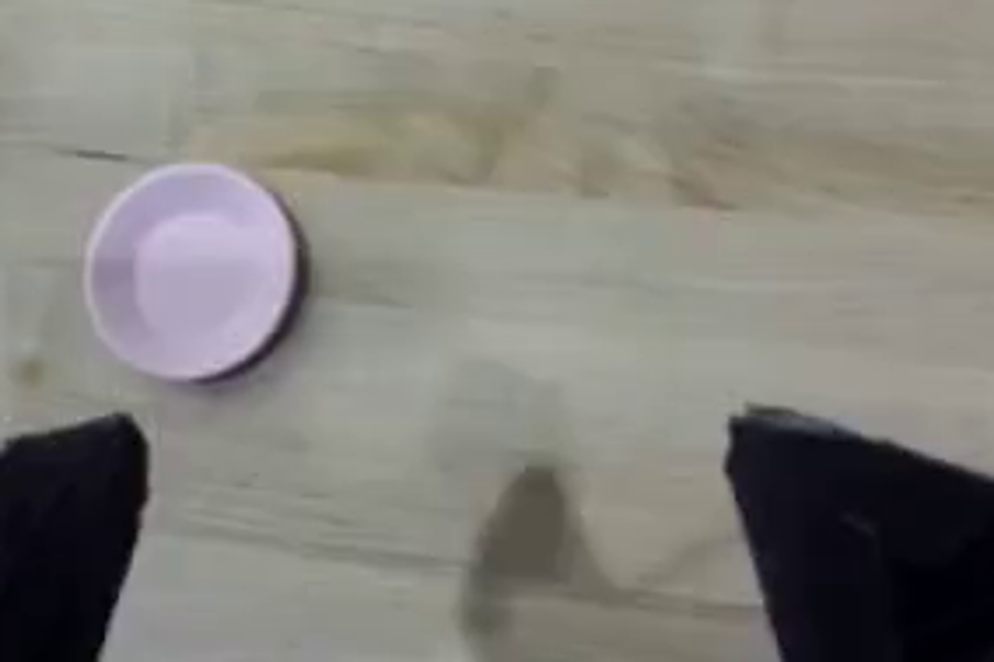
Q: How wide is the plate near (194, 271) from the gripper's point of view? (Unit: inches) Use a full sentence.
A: The width across the plate near (194, 271) works out to 3.2in.
